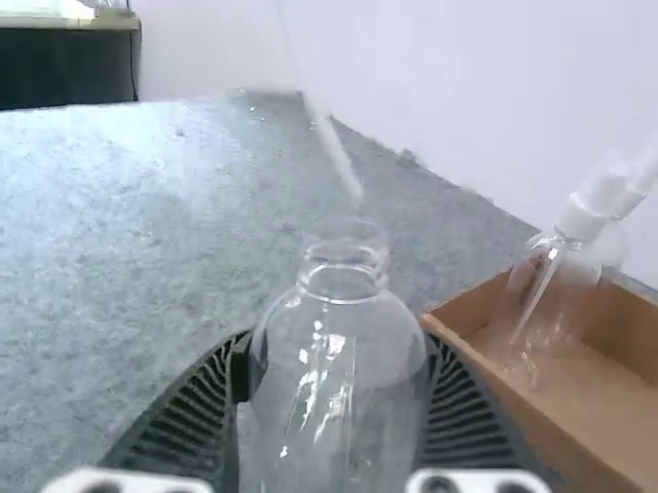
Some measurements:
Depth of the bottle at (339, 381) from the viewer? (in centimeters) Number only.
10.7
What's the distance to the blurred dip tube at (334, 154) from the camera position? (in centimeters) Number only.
59.4
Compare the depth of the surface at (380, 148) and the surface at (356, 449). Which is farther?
surface at (380, 148)
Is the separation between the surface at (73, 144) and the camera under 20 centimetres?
no
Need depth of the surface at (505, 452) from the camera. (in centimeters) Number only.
8.2
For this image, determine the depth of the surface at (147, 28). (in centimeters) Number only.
119.5
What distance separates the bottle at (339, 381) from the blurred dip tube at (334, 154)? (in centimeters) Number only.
51.0
